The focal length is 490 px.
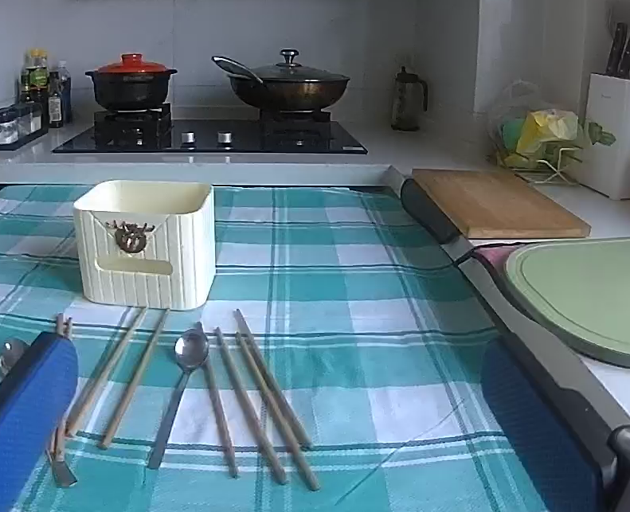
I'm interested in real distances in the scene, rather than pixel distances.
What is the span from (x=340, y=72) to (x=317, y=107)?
14.57 inches

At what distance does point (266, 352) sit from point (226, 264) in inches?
8.60

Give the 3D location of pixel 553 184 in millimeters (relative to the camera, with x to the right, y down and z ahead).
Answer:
(505, -136, 940)

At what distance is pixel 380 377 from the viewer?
484 mm

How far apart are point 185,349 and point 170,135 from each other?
2.894ft

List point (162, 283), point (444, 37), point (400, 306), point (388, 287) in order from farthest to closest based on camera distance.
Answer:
point (444, 37) > point (388, 287) > point (400, 306) > point (162, 283)

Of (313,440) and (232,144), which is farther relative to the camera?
(232,144)

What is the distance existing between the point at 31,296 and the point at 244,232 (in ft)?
1.21

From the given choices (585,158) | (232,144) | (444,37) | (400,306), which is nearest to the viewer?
(400,306)

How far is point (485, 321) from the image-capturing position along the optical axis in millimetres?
581

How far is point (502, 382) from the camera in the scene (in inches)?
4.29

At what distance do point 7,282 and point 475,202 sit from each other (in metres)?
0.72

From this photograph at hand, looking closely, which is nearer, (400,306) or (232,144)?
(400,306)

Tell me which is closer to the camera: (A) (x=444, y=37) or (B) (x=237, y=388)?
(B) (x=237, y=388)

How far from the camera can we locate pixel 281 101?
1.15 metres

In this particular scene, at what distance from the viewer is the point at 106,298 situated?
568 millimetres

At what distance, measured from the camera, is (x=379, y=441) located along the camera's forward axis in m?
0.40

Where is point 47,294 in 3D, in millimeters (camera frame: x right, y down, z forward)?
(-348, 59, 574)

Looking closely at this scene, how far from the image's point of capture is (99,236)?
533 mm

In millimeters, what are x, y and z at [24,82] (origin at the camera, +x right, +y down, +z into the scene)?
(-880, -505, 1224)

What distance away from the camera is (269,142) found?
1.18 metres

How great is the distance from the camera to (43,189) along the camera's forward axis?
0.93 metres

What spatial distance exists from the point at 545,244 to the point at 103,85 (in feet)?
3.57
